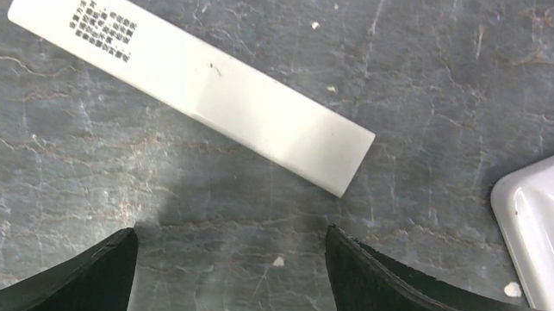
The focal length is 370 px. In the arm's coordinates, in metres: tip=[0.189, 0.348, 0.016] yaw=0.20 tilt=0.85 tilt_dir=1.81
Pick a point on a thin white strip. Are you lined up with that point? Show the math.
Thin white strip: at (78, 15)
Going straight down, the gripper lands at: (230, 234)
Offset right in the image ≈ -0.059 m
Offset up in the image ≈ 0.087 m
Image right, in the arm's axes = (cos(yaw), sin(yaw)) = (cos(0.20), sin(0.20)) = (0.980, 0.199)
Image up, in the arm's axes = (-sin(yaw), cos(yaw)) = (-0.199, 0.980)
Move = offset right × image right + offset up × image up = -0.059 × (0.980, 0.199) + 0.087 × (-0.199, 0.980) = (-0.075, 0.074) m
New position = tip + move = (0.189, 0.348) + (-0.075, 0.074) = (0.114, 0.422) m
Length of the move = √((-0.075)² + 0.074²) = 0.105 m
Lined up (within 0.02 m)? 0.105 ≥ 0.02, so no
